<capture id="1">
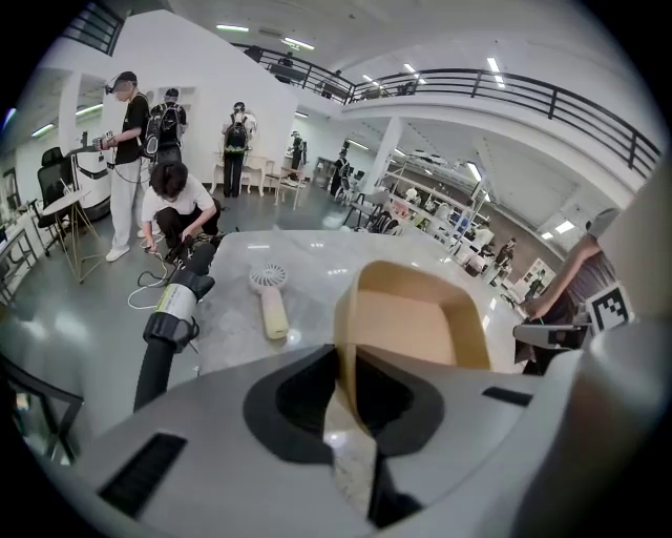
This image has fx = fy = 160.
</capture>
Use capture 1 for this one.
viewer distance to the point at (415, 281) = 14.7 cm
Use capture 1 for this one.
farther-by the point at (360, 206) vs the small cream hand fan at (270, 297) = 215.5 cm
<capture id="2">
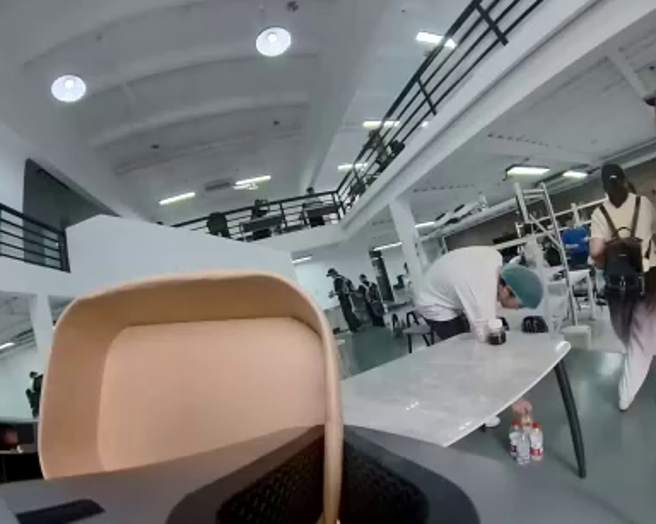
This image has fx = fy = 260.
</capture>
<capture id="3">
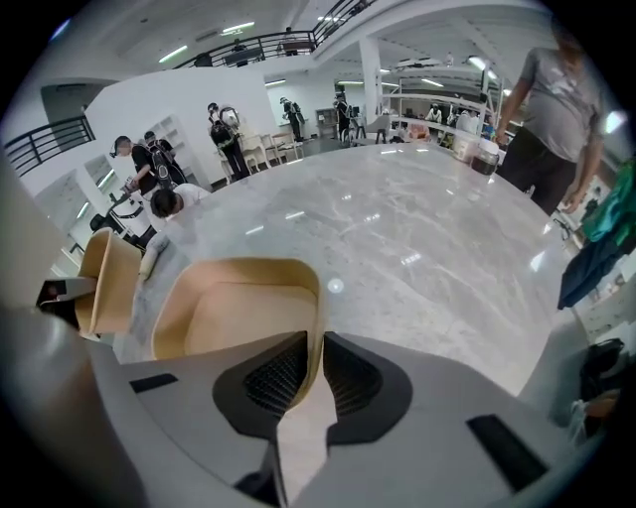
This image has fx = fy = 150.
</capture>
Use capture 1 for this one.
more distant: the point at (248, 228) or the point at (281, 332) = the point at (248, 228)
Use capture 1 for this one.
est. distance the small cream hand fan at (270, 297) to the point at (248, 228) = 187.4 cm
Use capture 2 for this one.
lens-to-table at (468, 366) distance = 84.3 cm
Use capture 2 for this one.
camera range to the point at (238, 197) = 715.5 cm
